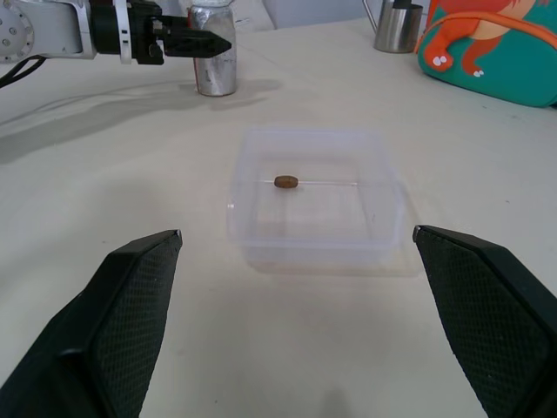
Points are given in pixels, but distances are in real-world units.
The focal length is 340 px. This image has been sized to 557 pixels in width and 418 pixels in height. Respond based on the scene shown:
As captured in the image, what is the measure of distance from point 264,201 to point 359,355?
14.5 cm

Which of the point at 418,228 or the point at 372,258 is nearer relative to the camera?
the point at 418,228

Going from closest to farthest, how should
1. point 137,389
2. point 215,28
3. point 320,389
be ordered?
point 137,389 → point 320,389 → point 215,28

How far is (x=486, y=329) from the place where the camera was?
70 mm

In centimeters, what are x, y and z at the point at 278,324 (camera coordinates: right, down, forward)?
(0.7, 6.9, 19.9)

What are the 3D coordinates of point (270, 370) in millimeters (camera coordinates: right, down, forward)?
(2, 85, 177)

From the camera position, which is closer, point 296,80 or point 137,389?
point 137,389

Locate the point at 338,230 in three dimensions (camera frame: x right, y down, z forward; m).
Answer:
(0.054, 0.019, 0.261)

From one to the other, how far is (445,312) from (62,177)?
0.34 metres

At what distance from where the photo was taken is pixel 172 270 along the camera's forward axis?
0.319 feet

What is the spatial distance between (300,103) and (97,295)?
42.9cm

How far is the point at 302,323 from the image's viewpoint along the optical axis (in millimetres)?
199

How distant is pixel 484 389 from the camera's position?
0.229 ft

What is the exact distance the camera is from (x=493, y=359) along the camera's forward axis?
6.8 centimetres

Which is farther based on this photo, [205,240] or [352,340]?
[205,240]

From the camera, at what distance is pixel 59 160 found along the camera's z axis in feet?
1.13

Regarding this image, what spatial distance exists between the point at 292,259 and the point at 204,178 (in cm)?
12.5

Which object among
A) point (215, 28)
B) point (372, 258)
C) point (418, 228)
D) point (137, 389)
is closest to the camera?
point (137, 389)

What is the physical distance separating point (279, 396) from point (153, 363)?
0.359ft

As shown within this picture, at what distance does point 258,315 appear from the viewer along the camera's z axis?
0.668 feet

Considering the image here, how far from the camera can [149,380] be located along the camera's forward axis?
7.6 centimetres

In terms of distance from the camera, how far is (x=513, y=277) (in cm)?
6.7
